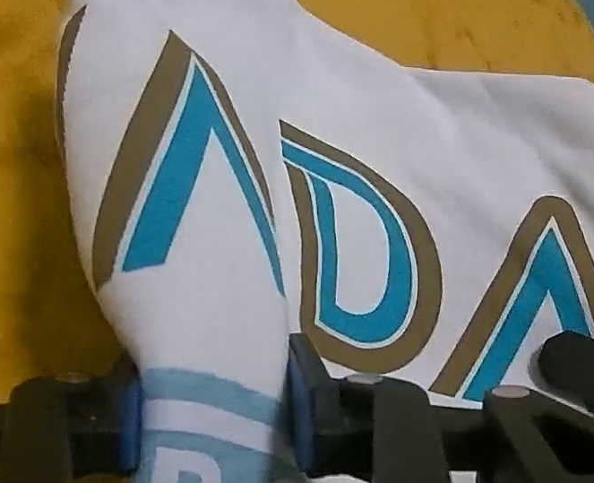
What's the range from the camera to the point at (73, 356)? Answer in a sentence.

I'd estimate 23.8 cm.

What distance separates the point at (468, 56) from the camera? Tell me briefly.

50.7 cm from the camera.

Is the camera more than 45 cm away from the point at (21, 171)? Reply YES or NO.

NO

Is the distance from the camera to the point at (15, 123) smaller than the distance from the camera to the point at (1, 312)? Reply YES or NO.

NO

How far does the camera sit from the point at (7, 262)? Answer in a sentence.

The camera is 24.0 cm from the point at (7, 262).

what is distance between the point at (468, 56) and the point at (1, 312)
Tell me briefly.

Estimated: 41.0 cm.

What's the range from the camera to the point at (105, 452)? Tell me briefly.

9.9 cm, roughly.

